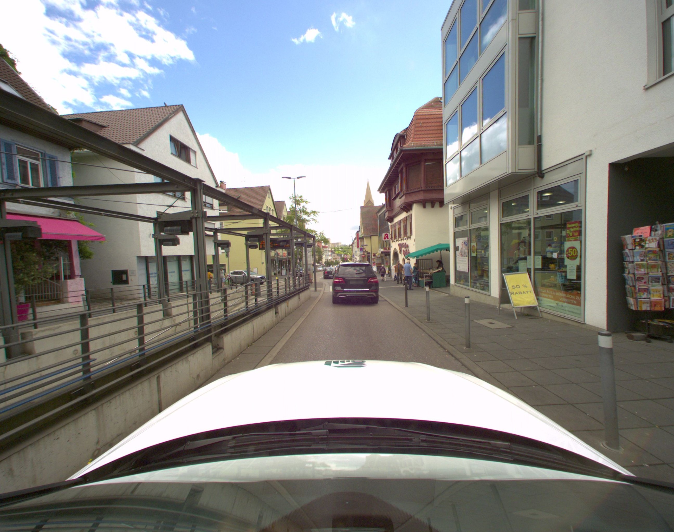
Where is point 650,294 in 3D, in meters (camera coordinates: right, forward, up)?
(5.68, 4.64, -0.54)

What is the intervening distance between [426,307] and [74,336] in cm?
882

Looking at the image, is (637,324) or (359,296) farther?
(359,296)

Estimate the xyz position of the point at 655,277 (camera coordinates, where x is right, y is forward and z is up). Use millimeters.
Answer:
(5150, 4137, -210)

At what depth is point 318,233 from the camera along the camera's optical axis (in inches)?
853

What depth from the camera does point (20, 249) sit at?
28.7ft

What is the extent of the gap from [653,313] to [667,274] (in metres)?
0.93

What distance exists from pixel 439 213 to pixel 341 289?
36.2ft

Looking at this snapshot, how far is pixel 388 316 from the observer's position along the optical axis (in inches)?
301

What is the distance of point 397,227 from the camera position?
77.1 feet

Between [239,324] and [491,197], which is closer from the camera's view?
[239,324]

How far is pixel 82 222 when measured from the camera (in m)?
11.3

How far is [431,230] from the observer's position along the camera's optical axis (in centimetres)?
1729

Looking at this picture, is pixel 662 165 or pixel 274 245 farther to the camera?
pixel 274 245

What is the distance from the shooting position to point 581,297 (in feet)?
16.9

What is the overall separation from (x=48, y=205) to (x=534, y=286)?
34.1 feet

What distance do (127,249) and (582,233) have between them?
19.3 m

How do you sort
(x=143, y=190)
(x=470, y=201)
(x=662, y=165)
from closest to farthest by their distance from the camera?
1. (x=143, y=190)
2. (x=662, y=165)
3. (x=470, y=201)

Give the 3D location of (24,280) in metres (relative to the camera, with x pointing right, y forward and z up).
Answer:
(-11.08, 8.80, -0.54)

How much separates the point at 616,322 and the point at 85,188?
917 centimetres

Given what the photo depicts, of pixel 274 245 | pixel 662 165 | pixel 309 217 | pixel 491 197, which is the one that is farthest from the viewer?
pixel 309 217

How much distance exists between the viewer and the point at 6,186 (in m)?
8.98

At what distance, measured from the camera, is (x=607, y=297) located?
471 cm
